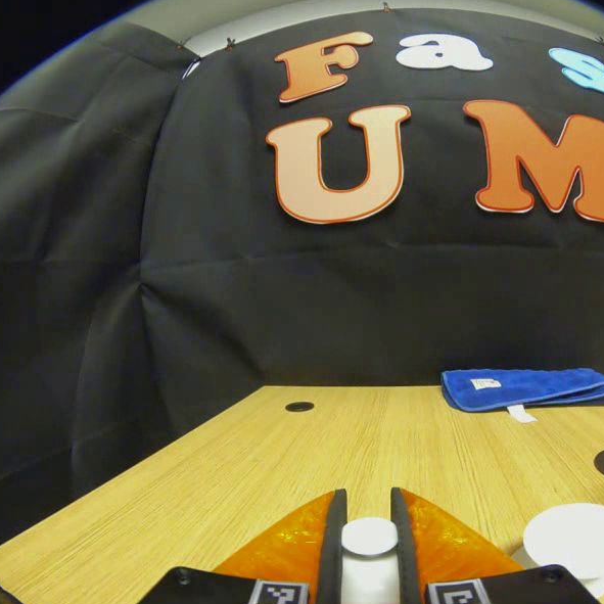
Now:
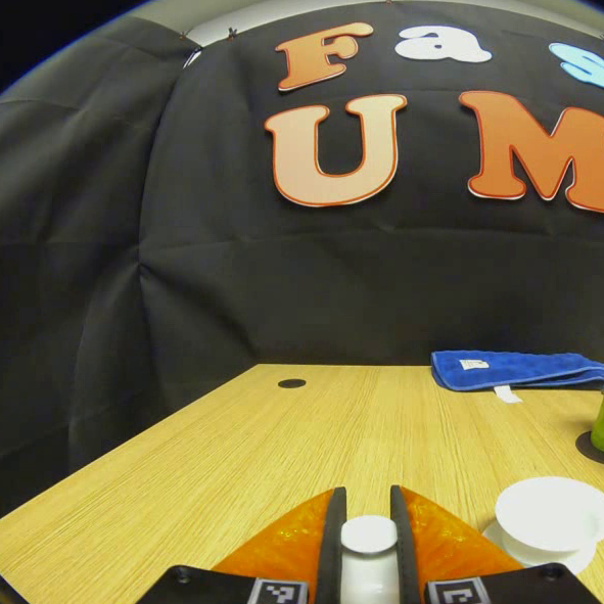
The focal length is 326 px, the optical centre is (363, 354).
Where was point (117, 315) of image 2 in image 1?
[119, 335]
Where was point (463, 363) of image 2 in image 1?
[474, 382]
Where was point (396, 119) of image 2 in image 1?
[400, 130]
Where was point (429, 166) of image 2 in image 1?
[436, 179]
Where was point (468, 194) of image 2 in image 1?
[476, 208]
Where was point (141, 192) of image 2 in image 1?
[142, 209]
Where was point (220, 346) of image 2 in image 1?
[225, 369]
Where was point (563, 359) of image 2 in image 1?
[576, 375]
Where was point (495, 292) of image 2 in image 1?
[505, 308]
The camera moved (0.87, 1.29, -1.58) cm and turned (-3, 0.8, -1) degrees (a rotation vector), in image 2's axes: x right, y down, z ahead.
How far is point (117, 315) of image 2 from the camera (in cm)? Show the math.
In image 1: (119, 335)
Lens distortion: too large to triangulate
Depth by eye ≈ 53.7 cm
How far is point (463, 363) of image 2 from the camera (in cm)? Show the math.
In image 1: (474, 382)
Lens distortion: small
Without the rotation = (474, 382) rotated by (3, -0.8, 1) degrees = (468, 367)
Parallax in x = 468 - 463 = 5 px, too small to triangulate
Depth by eye ≈ 64.5 cm
